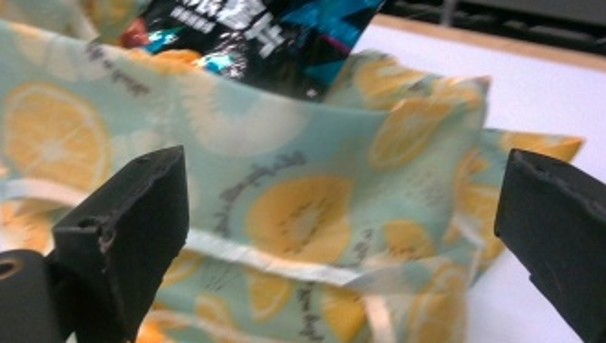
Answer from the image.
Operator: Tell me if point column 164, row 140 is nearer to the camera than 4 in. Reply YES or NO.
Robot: NO
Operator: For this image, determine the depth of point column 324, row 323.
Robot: 6.0 in
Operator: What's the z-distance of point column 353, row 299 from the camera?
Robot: 6.0 in
